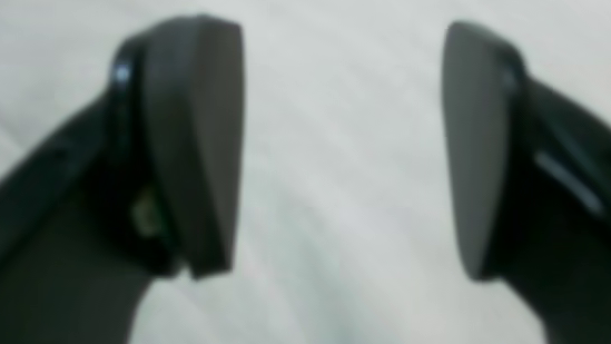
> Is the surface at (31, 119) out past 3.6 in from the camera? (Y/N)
Y
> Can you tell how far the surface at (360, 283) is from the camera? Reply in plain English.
Close to 8.9 in.
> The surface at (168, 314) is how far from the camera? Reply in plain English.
8.8 in from the camera.
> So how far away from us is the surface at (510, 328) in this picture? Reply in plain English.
8.9 in from the camera.
